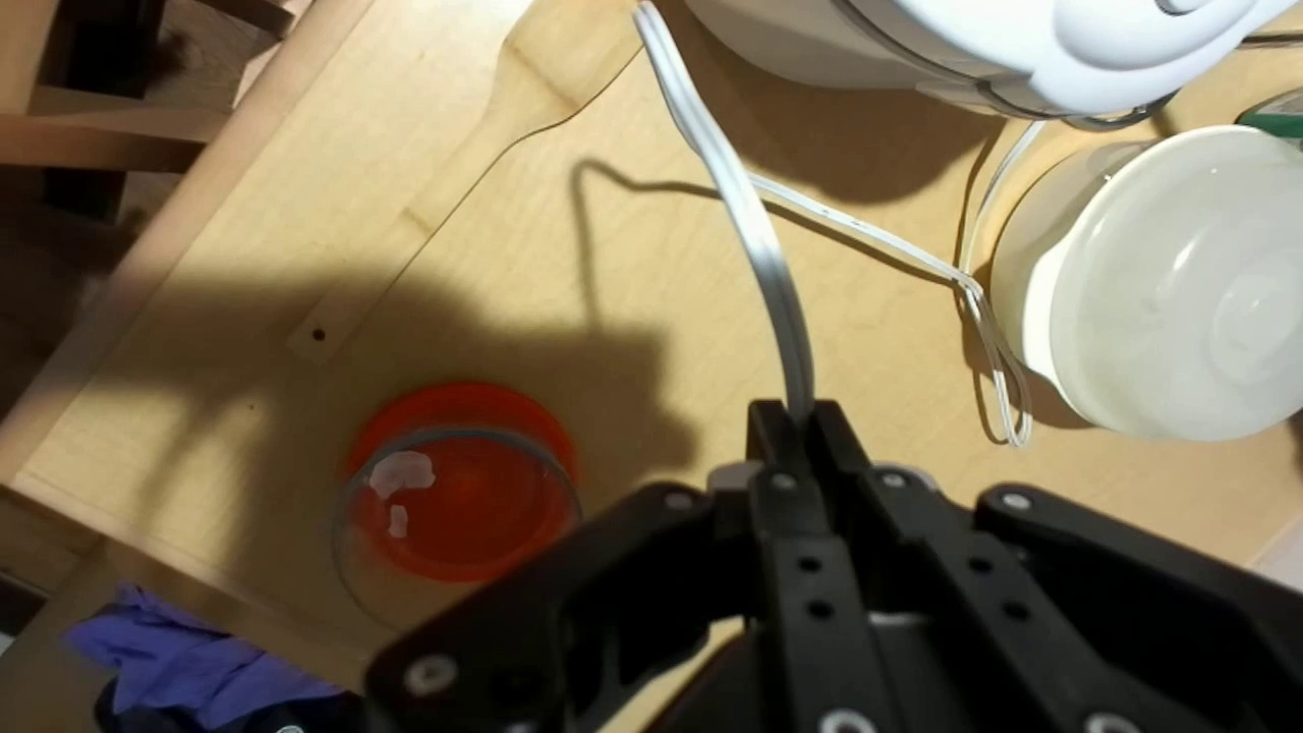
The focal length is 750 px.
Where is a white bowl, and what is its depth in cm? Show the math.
Position in the image: (1170, 285)
Opposite edges: (1146, 143), (1146, 437)
Size in pixels = 437 - 143 = 294 px
Physical size ~ 19.5 cm
Depth = focal length * physical size / size in pixels = 750 * 19.5 / 294 = 49.7 cm
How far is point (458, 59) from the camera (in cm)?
44.6
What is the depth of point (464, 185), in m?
0.470
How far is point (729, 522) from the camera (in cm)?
12.5
